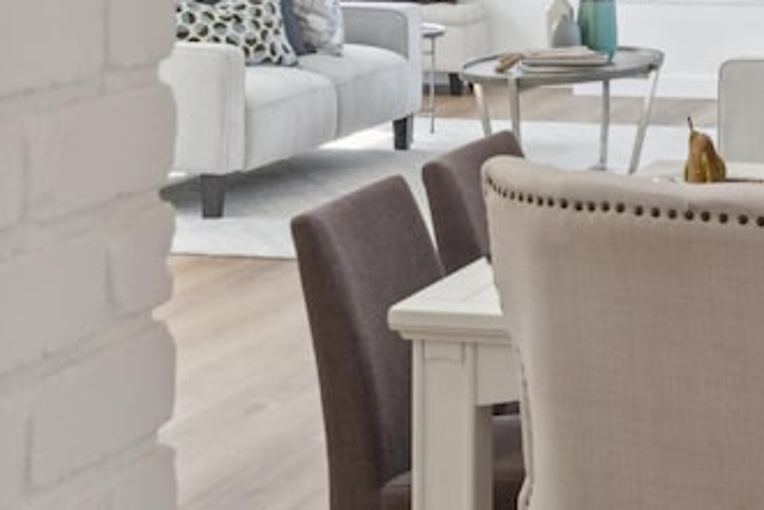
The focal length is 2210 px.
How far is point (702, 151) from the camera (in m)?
2.932
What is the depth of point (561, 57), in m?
7.758
